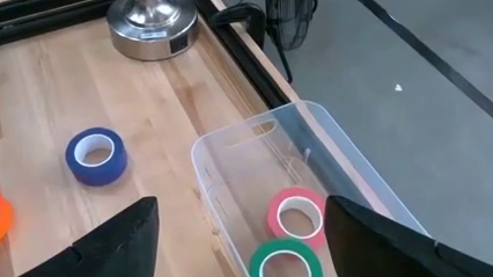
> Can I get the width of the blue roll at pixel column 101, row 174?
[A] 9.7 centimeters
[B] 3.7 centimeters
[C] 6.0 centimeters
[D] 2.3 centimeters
C
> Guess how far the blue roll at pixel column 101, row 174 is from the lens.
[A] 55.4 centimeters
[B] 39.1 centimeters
B
